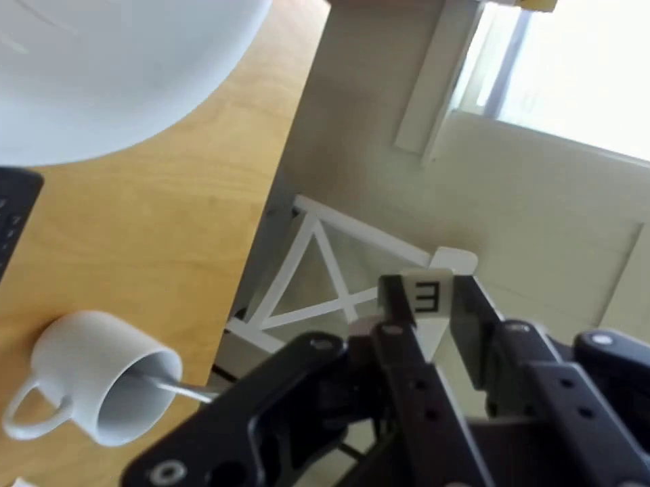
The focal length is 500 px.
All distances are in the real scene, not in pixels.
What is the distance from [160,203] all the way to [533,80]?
3.962ft

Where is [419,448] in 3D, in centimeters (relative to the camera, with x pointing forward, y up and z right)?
(7.7, -3.2, 1.5)

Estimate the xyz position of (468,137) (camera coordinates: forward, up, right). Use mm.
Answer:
(1346, 289, 393)

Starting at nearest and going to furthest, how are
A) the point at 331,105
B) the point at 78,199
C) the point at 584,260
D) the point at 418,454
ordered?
the point at 418,454, the point at 78,199, the point at 584,260, the point at 331,105

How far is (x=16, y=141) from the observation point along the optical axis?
7.31 inches

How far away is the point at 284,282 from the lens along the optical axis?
1247 millimetres

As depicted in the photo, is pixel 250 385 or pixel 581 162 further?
pixel 581 162

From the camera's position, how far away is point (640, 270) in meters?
1.137

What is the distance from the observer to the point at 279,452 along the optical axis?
10.1cm

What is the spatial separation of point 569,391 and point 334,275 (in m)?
1.215

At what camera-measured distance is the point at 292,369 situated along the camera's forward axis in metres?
0.109

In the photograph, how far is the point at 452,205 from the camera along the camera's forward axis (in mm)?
1339

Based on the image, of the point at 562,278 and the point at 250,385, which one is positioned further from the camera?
the point at 562,278

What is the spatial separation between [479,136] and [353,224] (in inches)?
16.52

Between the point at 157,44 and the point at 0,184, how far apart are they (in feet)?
0.480

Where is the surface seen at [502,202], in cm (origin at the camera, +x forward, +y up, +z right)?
(128.6, 10.7, 46.5)

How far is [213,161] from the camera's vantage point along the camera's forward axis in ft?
1.680

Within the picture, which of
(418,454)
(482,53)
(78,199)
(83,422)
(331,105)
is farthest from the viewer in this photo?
(331,105)

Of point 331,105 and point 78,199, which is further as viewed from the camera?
point 331,105

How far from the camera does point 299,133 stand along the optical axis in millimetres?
1551

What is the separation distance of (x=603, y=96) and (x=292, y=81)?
104.4 cm

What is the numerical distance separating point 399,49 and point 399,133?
0.848 feet

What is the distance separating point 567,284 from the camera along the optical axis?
119.6 cm
